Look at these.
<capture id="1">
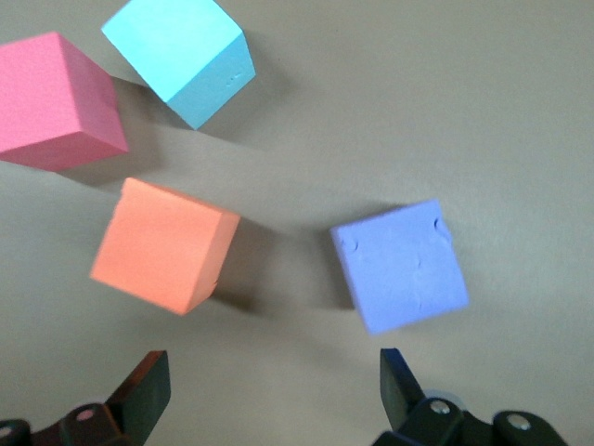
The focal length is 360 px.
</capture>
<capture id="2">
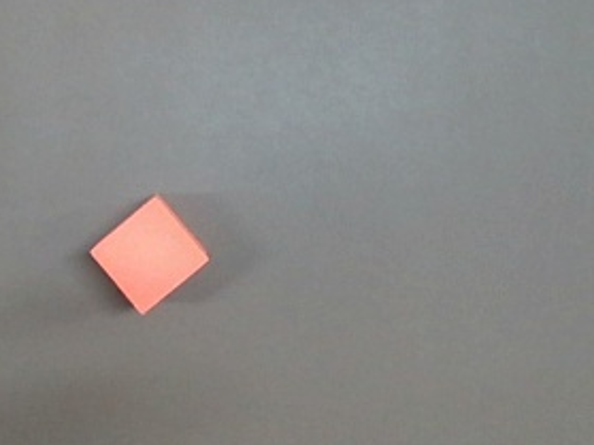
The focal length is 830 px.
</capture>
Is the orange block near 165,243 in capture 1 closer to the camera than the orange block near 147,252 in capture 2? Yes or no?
Yes
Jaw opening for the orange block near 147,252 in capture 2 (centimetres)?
6.8 cm
